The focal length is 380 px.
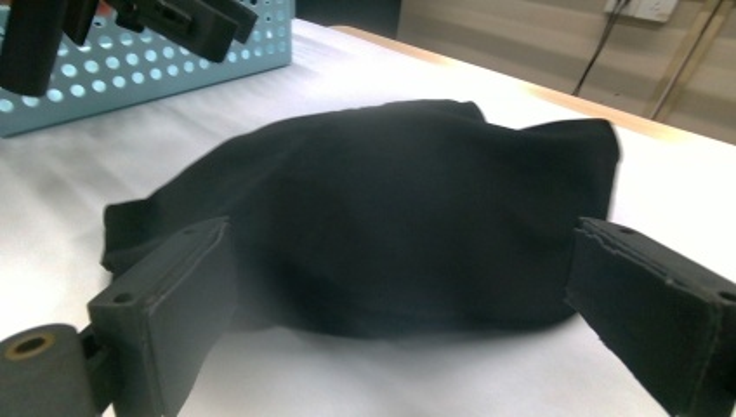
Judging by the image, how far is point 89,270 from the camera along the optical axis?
0.615 feet

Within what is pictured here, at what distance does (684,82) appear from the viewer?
1132 mm

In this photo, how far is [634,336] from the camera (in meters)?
0.07

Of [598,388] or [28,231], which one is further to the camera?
[28,231]

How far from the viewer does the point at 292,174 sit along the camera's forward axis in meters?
0.17

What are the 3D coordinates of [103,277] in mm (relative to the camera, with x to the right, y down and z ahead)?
(-130, 34, 185)

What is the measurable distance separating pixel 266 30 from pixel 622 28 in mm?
1244

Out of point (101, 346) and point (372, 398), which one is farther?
point (372, 398)

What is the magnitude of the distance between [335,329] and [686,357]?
12.7 centimetres

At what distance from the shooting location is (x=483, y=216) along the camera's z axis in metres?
0.18

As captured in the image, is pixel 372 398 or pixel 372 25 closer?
pixel 372 398

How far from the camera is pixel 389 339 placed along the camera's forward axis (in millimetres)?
165

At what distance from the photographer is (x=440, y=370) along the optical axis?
0.510 ft

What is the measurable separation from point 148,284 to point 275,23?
382mm

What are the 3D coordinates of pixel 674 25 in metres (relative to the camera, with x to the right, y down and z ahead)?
(0.888, -0.529, 1.085)

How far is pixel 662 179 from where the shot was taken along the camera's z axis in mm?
277

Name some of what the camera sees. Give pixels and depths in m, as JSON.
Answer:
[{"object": "basket", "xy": [176, 72], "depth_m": 0.338}, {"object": "cloth", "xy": [391, 198], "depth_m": 0.176}]

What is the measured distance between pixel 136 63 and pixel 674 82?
1431 millimetres
